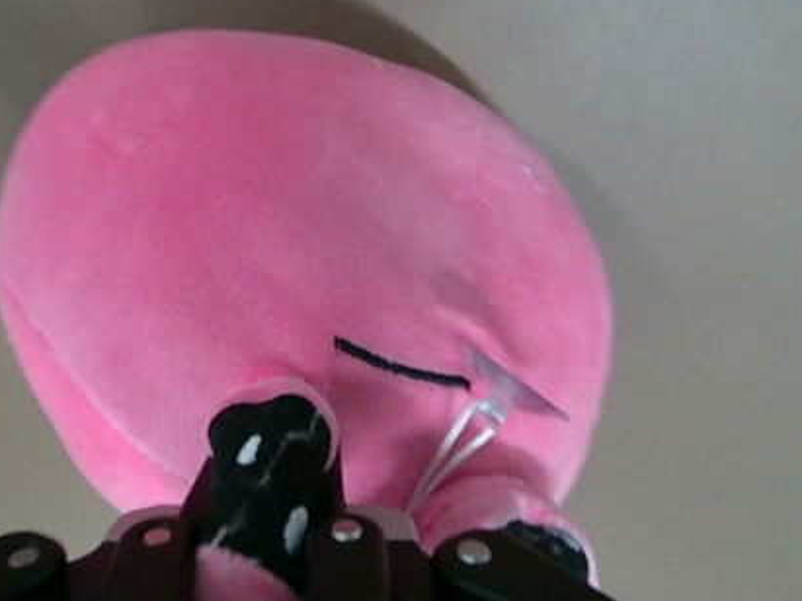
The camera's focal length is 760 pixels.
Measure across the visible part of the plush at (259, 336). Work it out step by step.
Real size ≈ 19.1 cm
Opposite edges: (35, 394), (595, 251)
Size in pixels = √((595 - 35)² + (394 - 251)²) = 578 px
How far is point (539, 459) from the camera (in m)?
0.187
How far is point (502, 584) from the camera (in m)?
0.102
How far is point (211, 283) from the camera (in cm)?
19.0
